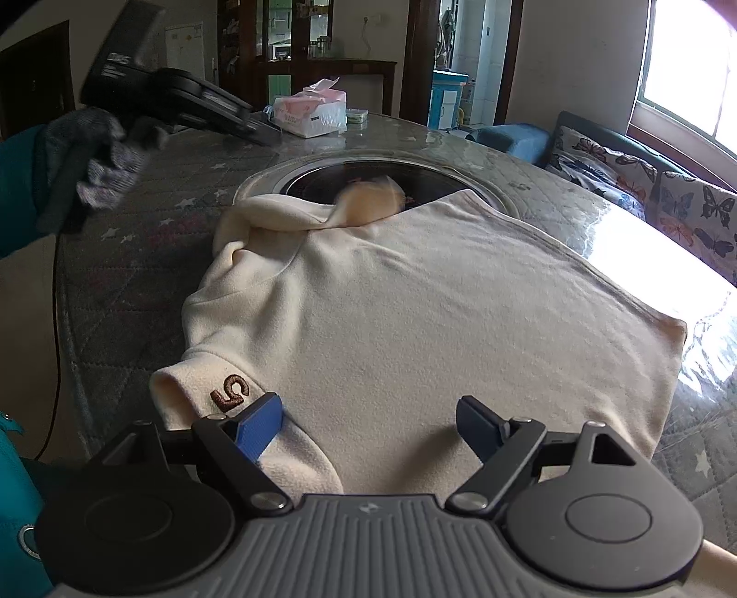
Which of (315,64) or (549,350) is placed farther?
(315,64)

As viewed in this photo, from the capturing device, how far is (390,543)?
0.046m

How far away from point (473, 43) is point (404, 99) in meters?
1.601

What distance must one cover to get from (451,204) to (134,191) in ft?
1.354

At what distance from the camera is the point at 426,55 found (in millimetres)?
2070

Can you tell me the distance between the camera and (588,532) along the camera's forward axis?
41mm

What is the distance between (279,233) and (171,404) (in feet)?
0.561

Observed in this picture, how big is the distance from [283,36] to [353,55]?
171.7cm

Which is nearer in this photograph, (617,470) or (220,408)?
(617,470)

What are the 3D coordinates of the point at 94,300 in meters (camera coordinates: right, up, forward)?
(-0.223, 0.014, 0.208)

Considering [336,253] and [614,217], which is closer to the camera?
[336,253]

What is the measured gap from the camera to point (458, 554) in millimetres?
42

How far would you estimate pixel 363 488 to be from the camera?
134 mm

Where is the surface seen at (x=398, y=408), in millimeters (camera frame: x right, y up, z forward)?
(13, -44, 164)

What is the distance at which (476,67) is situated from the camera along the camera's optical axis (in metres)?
2.855

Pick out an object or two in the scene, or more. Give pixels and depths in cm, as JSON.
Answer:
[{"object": "pink tissue box", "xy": [313, 112], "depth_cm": 48.9}, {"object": "cream sweater", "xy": [414, 313], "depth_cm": 21.6}, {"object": "black round hotplate", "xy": [349, 177], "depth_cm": 39.4}]

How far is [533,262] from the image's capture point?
0.272 meters

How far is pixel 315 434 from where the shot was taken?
14.9 cm
